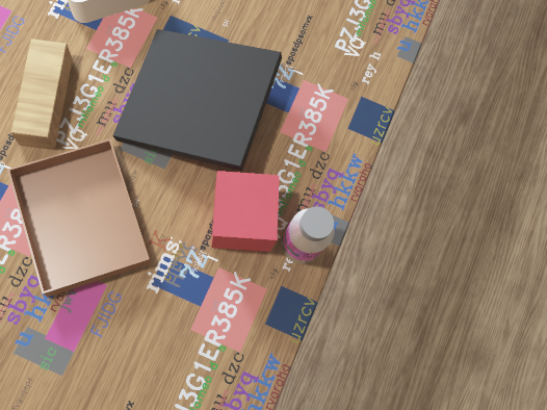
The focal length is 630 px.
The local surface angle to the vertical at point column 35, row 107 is 90 degrees.
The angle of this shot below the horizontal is 72 degrees.
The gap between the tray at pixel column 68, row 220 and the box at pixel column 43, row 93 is 1.5cm.
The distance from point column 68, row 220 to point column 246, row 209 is 18.7cm.
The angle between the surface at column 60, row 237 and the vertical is 90 degrees.
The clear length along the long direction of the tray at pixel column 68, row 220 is 13.1cm.
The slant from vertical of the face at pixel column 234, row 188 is 90 degrees.
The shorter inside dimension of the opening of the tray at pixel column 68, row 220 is 10.4cm.
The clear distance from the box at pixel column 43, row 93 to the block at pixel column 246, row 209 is 17.5cm.
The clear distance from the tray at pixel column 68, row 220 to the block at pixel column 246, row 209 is 6.4cm.
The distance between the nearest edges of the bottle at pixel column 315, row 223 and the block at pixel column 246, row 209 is 1.1cm.
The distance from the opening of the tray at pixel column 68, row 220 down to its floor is 2.0cm.
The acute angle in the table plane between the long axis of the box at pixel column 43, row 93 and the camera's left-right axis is 85 degrees.
